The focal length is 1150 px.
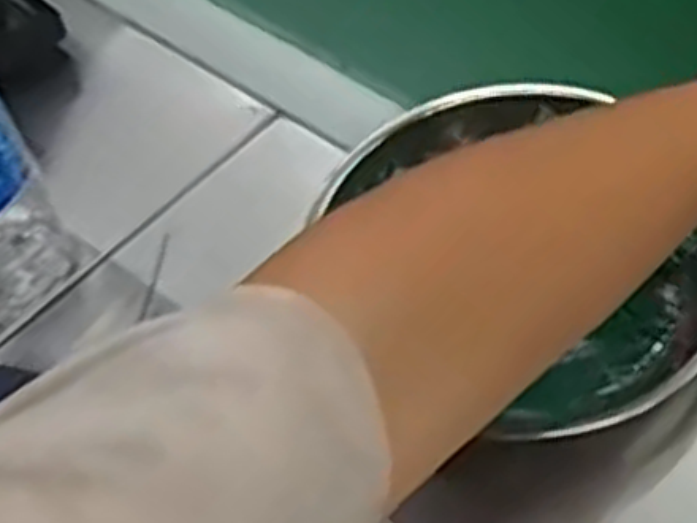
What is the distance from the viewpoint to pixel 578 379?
0.484 metres

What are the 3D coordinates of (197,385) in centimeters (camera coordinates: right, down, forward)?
(-3.6, 3.0, 29.2)

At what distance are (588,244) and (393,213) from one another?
6.9cm

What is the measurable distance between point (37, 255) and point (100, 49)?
14.7 cm

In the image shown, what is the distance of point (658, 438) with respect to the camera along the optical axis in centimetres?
47.2

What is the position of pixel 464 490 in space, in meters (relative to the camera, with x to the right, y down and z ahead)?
(0.047, 0.092, 0.464)

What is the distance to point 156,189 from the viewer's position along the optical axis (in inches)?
23.59

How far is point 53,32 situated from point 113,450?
43.4cm

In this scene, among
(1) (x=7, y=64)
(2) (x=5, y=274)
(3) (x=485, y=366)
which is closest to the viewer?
(3) (x=485, y=366)

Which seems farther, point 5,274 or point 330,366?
point 5,274

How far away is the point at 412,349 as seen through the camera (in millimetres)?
343

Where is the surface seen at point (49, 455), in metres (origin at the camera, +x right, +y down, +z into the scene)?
(-0.063, 0.042, 0.267)

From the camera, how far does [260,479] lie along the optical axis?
28.8 centimetres

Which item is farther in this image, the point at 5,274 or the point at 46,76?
the point at 46,76

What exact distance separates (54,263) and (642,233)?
296mm

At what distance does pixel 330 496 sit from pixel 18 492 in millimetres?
81

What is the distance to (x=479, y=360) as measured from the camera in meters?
0.366

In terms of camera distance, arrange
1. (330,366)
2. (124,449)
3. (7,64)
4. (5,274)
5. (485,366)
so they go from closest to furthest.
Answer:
(124,449)
(330,366)
(485,366)
(5,274)
(7,64)

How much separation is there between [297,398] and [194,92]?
36.3 cm

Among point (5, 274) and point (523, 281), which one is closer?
point (523, 281)

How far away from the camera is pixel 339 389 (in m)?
0.310

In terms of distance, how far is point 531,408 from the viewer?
48.1 centimetres

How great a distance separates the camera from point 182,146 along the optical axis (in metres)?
0.615
